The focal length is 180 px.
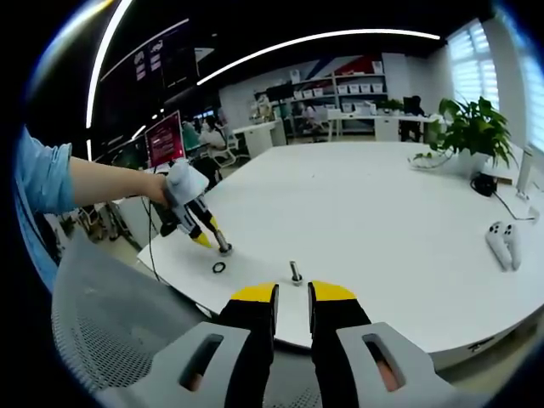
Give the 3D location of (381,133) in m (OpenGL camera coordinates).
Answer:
(1.608, 1.192, -2.561)

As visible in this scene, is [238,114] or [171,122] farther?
[238,114]

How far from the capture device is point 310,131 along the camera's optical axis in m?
4.604

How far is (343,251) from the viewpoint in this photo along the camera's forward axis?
361mm

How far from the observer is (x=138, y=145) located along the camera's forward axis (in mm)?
3632

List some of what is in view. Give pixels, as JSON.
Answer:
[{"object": "potted plant", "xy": [466, 127]}, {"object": "white controller", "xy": [501, 240]}]

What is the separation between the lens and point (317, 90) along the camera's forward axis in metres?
4.801

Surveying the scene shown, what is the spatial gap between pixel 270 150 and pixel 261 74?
566.8 cm

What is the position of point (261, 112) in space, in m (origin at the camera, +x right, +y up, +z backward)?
(-0.738, 2.809, -4.961)

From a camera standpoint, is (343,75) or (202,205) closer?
(202,205)

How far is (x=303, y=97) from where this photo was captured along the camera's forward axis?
5.125 m

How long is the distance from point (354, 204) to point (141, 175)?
21.60 inches

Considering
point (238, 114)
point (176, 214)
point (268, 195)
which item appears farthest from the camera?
point (238, 114)

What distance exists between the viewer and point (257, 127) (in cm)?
361.2

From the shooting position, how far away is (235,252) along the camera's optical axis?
423 mm

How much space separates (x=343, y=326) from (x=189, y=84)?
6.246m

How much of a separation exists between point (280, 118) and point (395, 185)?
4260mm

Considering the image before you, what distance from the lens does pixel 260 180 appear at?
0.806 metres
